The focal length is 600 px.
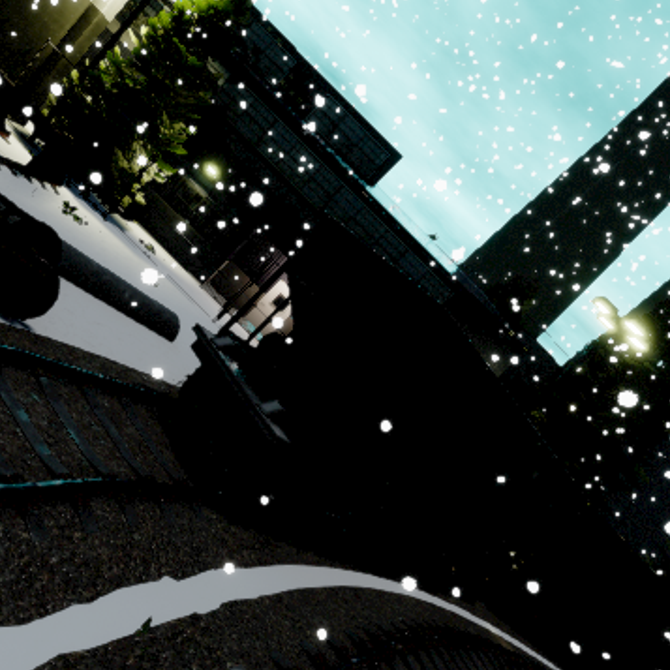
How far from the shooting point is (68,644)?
4.55m

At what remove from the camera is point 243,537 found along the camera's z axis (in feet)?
28.7

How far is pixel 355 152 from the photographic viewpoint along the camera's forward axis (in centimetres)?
2880

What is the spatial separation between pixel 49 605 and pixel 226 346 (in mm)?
5549

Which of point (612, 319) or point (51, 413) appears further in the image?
point (612, 319)

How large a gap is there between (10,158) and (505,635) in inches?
787

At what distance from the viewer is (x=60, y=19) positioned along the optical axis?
20007 millimetres

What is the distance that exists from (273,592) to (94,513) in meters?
3.33

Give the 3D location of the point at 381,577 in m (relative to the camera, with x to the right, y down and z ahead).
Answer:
(0.93, 5.27, 13.15)

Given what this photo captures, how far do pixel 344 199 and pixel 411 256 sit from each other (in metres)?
3.76

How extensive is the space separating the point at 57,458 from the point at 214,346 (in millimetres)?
3827

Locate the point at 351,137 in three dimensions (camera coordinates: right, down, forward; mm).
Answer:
(556, -9126, 28704)

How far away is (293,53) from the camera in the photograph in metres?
27.9

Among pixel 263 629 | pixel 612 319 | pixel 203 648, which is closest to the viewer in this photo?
pixel 203 648

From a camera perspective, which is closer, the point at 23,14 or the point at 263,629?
the point at 263,629

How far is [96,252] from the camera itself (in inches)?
614

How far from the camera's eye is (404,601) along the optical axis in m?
12.9

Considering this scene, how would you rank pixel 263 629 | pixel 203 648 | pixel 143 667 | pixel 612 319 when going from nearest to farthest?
pixel 143 667 < pixel 203 648 < pixel 263 629 < pixel 612 319

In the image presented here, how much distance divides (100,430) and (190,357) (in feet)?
23.8

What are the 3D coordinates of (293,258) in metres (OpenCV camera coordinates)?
(-0.78, -1.31, 10.40)

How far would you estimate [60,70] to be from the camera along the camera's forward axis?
21337 millimetres

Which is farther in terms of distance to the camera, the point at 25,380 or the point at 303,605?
the point at 303,605

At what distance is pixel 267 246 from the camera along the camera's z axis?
27.8m
